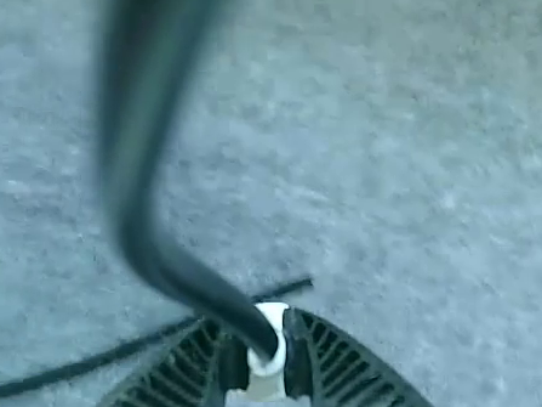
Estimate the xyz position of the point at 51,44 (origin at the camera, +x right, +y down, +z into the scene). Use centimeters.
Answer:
(-9.8, -7.1, 25.5)

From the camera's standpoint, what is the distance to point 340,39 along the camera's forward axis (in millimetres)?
247

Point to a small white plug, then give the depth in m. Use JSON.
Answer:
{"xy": [268, 383], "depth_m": 0.119}

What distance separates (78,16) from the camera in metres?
0.26

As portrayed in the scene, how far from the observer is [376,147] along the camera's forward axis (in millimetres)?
229

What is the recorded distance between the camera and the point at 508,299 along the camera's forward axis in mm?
205

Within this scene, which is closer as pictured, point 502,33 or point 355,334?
point 355,334

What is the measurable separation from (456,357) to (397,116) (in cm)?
10.2

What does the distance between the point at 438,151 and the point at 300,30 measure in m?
0.08

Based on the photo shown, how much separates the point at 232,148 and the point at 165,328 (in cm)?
7.7

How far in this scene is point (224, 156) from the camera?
23.2 centimetres

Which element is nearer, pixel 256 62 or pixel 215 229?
pixel 215 229

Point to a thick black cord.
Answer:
(154, 100)

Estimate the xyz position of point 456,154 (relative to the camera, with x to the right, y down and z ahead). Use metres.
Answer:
(0.078, -0.020, 0.226)

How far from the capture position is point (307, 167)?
0.748 feet

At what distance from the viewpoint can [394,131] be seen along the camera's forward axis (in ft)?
0.76

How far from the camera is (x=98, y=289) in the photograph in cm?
21.8
